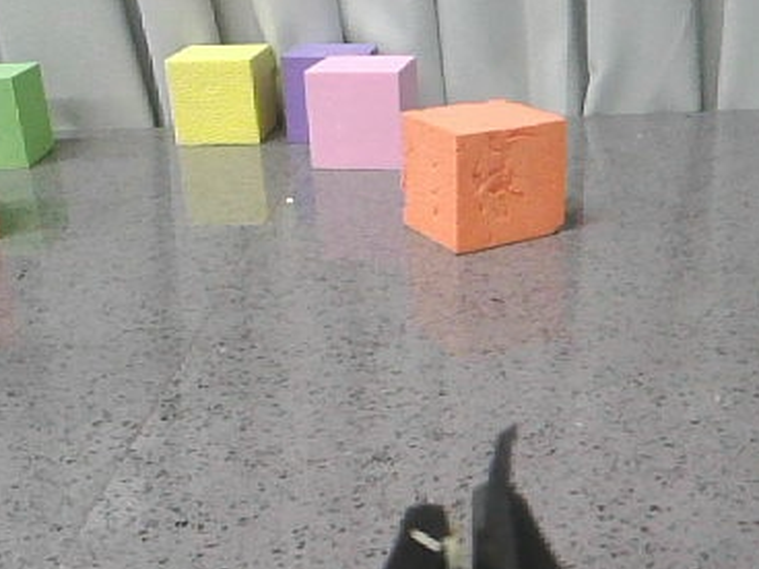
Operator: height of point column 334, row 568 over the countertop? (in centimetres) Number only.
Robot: 0.0
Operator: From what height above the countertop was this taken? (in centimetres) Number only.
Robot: 17.2
